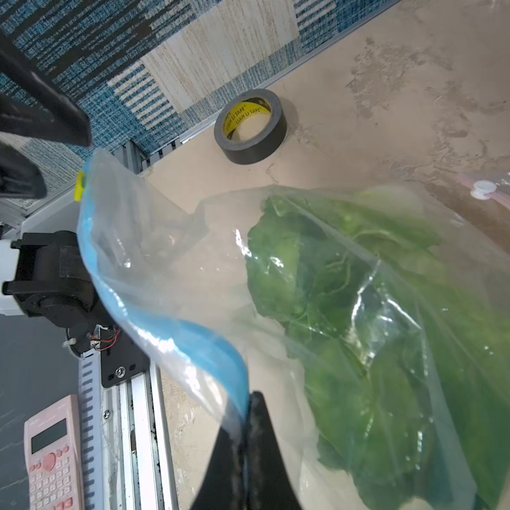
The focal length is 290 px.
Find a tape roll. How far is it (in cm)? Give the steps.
Location: (256, 101)
Edge pixels: (221, 148), (281, 106)
Size in pixels = √((281 − 221)² + (148 − 106)²) = 73 px
Real size ≈ 10.1 cm
Depth = focal length × real size ÷ size in pixels = 290 × 10.1 ÷ 73 = 40.1 cm
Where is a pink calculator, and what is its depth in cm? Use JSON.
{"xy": [52, 429], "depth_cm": 37.0}
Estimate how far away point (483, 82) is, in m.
0.334
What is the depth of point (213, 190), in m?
0.439
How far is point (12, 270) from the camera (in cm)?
28.9
